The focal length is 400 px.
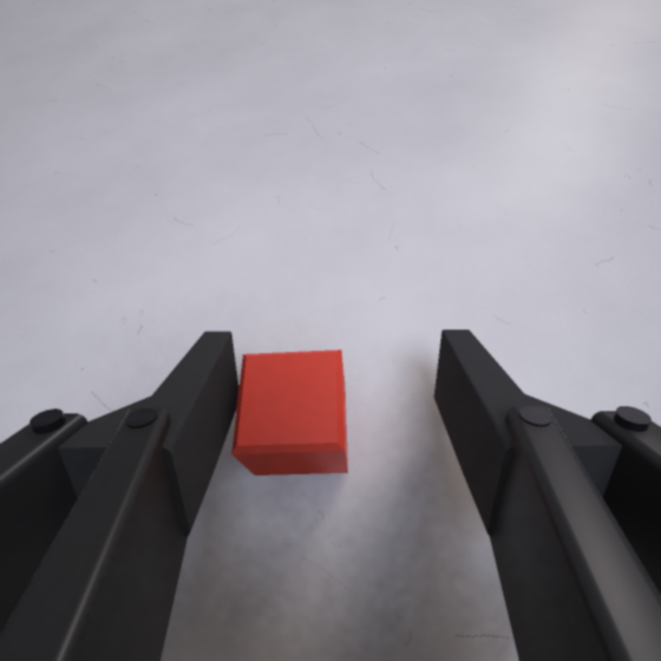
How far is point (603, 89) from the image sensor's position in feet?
0.613

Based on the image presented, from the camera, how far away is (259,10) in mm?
258

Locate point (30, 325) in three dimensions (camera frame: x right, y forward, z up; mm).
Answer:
(-103, 139, 2)

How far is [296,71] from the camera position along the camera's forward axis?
215mm

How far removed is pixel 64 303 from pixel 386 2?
256mm

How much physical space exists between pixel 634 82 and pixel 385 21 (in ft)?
0.449

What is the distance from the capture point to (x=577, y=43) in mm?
210

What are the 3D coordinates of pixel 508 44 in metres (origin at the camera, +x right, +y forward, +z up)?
(0.094, 0.214, 0.152)

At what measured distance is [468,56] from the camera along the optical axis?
211mm

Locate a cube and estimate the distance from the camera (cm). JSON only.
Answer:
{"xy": [292, 413], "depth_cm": 9.0}

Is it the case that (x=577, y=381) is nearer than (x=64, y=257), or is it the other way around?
(x=577, y=381)

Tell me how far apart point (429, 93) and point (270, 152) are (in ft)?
0.274

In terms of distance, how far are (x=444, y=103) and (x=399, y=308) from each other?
0.120m

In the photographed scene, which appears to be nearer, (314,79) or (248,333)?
(248,333)

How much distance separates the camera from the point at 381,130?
0.599ft

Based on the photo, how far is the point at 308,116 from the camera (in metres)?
0.192

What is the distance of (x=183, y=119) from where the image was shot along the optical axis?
0.198 meters

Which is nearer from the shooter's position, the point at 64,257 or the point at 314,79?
the point at 64,257
